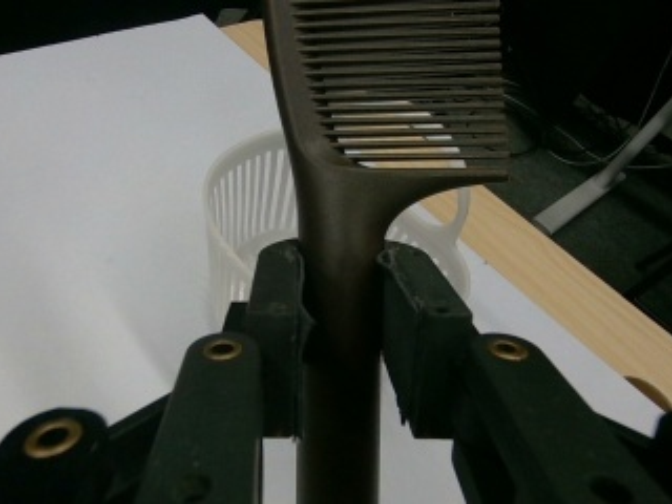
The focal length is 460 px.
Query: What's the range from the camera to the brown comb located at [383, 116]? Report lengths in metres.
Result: The depth is 0.083 m.
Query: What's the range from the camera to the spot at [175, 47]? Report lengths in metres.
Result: The depth is 0.446 m.
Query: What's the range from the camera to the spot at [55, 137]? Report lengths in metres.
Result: The depth is 0.340 m.
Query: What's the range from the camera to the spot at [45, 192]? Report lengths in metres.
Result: The depth is 0.308 m.
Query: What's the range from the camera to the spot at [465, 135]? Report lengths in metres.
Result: The depth is 0.083 m.
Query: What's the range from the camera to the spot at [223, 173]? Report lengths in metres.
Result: The depth is 0.241 m.
